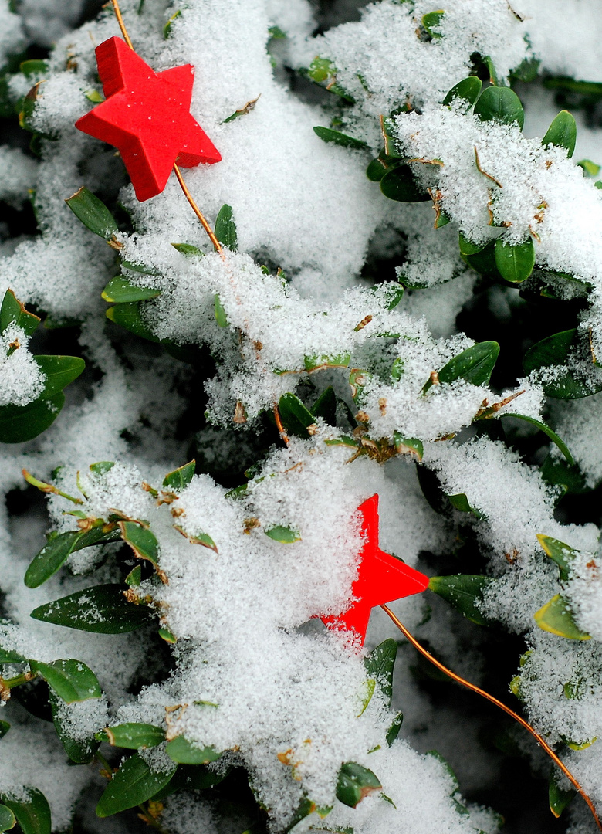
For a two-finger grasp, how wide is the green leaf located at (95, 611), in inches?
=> 0.3 inches
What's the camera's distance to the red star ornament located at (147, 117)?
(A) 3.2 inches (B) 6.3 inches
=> (B) 6.3 inches
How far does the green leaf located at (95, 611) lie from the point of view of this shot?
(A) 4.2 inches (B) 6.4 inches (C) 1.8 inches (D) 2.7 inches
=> (B) 6.4 inches
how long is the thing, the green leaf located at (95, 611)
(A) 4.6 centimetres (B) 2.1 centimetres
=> (B) 2.1 centimetres
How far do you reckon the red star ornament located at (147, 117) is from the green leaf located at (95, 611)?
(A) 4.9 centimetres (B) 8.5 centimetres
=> (B) 8.5 centimetres
